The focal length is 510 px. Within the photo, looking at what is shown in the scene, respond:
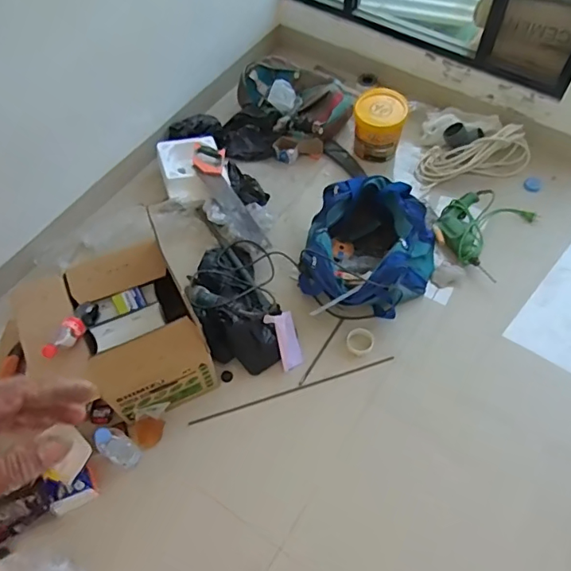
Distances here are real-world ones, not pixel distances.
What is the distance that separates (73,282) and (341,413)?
2.639ft

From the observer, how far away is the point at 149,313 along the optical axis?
132.0 centimetres

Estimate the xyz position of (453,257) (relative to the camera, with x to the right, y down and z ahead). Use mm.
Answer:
(536, -90, 1628)

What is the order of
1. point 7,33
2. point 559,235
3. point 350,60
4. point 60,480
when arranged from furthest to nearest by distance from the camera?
point 350,60
point 559,235
point 7,33
point 60,480

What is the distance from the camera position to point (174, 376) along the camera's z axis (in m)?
1.290

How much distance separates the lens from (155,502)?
1.333 meters

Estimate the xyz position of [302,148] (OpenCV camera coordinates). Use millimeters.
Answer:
(62, -497, 1851)

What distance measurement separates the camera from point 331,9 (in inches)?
78.47

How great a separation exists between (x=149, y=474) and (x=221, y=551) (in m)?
0.270

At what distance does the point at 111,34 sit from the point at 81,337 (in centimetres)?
110.8

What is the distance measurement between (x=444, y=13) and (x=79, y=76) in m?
1.325

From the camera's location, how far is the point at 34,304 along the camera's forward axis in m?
1.368

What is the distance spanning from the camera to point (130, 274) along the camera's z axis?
1393mm

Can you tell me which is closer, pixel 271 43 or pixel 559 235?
pixel 559 235

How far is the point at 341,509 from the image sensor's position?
4.332 ft

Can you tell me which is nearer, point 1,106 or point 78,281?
point 78,281

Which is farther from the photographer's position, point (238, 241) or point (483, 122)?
point (483, 122)

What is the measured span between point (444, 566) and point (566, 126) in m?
1.422

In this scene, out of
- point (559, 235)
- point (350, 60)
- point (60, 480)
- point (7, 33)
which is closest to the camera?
point (60, 480)

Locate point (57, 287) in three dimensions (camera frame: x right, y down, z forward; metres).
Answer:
(-0.609, 0.005, 1.366)

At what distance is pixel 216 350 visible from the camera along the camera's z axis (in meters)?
1.478

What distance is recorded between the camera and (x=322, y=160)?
186.8cm

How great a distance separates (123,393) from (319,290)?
23.63 inches
